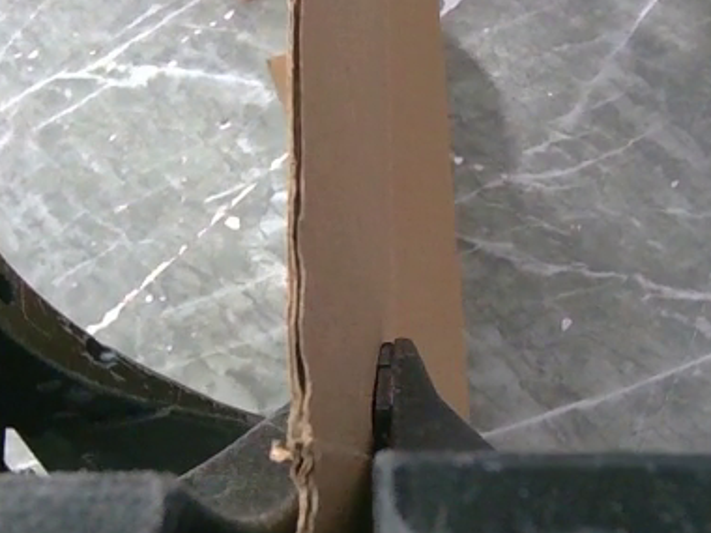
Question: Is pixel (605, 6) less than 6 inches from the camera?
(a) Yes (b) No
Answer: (b)

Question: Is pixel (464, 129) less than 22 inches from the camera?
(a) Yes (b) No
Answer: (a)

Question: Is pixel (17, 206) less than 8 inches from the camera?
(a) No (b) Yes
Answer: (a)

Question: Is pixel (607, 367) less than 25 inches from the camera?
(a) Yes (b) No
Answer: (a)

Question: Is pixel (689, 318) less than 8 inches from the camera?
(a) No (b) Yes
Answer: (a)

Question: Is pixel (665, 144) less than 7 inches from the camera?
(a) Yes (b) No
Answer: (b)

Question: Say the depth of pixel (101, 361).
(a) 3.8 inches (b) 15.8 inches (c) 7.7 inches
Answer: (c)

